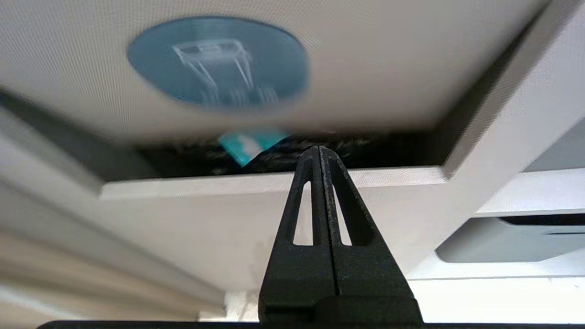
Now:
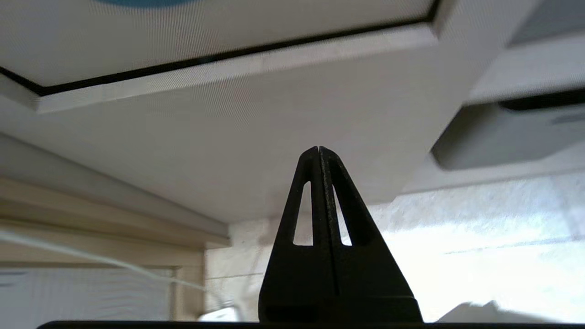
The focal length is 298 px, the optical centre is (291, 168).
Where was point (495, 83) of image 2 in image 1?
[494, 203]
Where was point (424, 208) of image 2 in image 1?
[424, 298]
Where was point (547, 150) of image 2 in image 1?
[545, 254]
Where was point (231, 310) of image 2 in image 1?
out of view
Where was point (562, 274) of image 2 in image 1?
out of view
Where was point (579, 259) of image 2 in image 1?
out of view
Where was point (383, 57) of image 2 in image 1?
[401, 188]
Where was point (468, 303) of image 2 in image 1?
out of view
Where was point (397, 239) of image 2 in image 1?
hidden
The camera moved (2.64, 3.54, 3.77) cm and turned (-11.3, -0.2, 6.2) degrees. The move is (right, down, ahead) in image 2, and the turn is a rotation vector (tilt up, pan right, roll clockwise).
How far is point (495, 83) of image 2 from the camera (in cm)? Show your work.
Match in image 1: (494, 203)
Lens distortion: small
With the camera's turn undone = (494, 203) rotated by (11.3, 0.2, -6.2) degrees = (496, 122)
Parallax in y = 122 - 83 = 39 px
Pixels from centre = 122 - 168 = -46 px
Depth = (focal length * move down - pixels from centre * move ahead) / parallax = (298 * 3.54 - (-46) * 3.77) / 39 = (1054.92 - (-173.42)) / 39 = 1228.34 / 39 = 31.5 cm
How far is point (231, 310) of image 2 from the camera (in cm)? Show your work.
Match in image 1: out of view, so can't triangulate
Depth ~ 76.0 cm
